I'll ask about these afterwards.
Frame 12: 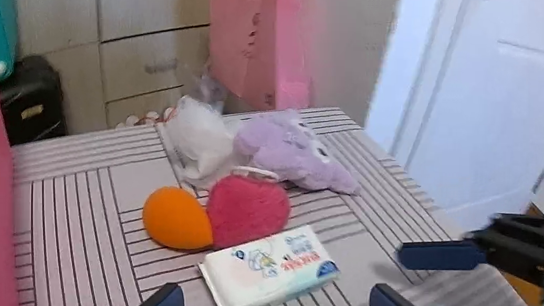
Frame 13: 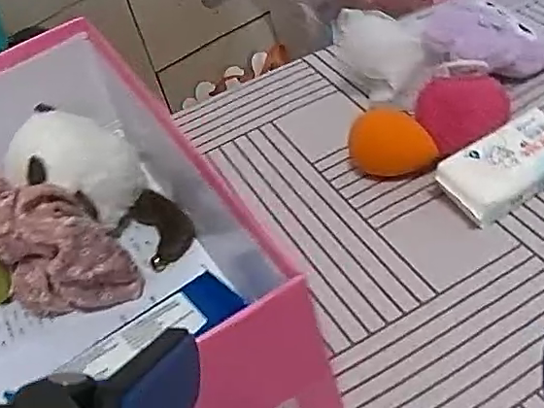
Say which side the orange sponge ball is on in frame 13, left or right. Right
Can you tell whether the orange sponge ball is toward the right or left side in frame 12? Left
